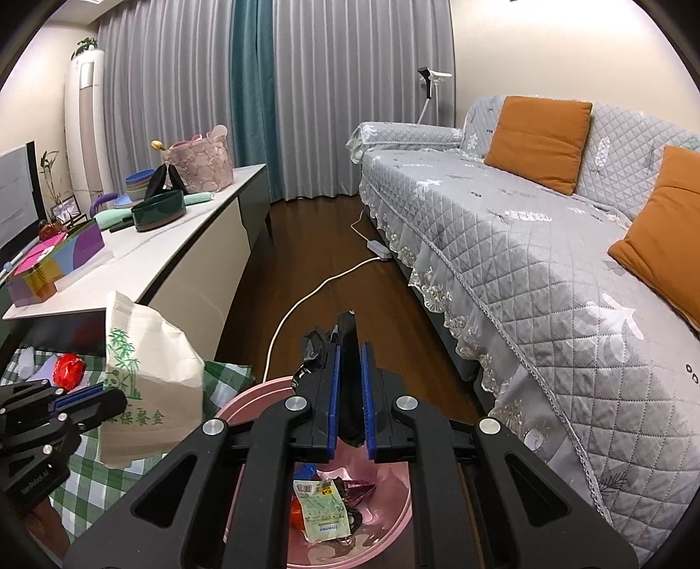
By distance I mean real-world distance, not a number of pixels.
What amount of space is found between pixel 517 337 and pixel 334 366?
35.9cm

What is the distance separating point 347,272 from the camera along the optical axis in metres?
1.097

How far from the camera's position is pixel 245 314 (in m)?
0.881

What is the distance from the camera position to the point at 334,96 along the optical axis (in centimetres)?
163.0

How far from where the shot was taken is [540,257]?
12.16 inches

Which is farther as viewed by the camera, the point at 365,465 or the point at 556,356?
the point at 365,465

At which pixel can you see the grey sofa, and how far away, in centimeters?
(503, 245), 37.7 centimeters

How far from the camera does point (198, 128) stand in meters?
1.557

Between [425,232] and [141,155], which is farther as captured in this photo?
[141,155]

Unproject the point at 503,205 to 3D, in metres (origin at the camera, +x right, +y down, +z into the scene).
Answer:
(0.332, -0.177, 0.495)

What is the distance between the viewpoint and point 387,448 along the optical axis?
0.208ft

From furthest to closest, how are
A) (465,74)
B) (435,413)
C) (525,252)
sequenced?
(465,74) → (525,252) → (435,413)

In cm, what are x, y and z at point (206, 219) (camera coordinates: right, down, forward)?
(-30.2, -14.4, 49.8)

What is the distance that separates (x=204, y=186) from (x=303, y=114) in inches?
54.94

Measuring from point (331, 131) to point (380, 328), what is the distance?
163.6 centimetres

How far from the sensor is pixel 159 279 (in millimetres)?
312

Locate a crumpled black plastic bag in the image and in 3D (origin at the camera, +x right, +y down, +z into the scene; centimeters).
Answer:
[347,345], at (-0.1, 2.7, 12.1)

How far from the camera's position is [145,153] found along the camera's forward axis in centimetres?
152.2

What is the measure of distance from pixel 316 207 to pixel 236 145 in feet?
2.593
